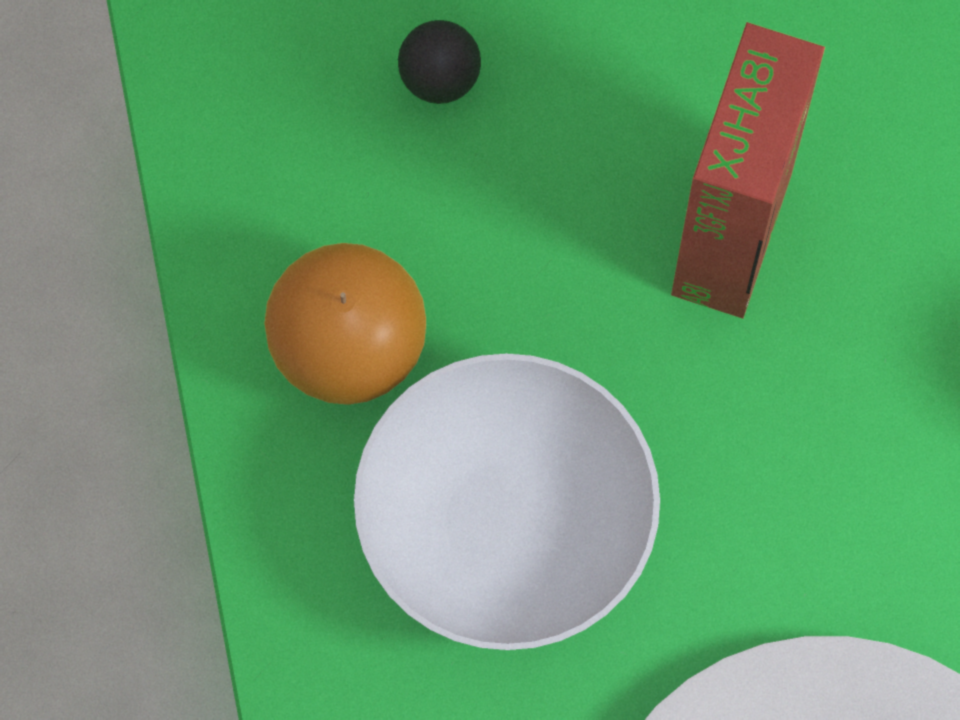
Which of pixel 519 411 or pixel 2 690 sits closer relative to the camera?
pixel 519 411

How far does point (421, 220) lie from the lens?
74.75 inches

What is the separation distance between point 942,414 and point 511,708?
0.27 meters

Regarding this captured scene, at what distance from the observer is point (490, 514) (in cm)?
185.0

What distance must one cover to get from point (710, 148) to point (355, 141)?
0.26 meters

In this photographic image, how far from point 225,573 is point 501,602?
0.14m

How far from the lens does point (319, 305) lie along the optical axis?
5.935 ft

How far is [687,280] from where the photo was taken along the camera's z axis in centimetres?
185.6

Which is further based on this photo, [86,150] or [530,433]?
[86,150]

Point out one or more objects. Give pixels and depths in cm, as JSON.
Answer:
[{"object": "bowl", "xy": [507, 501], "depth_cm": 185.2}]

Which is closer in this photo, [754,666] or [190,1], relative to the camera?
[754,666]

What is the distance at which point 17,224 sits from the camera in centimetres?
267.4

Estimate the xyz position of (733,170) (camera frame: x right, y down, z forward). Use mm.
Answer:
(117, -88, 1718)

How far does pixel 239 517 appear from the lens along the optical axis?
1.85 m

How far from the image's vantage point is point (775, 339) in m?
1.88

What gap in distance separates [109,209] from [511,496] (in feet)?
2.92

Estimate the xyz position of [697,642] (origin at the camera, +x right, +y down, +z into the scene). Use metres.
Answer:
(0.108, 0.140, 1.836)

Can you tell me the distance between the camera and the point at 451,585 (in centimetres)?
183.7
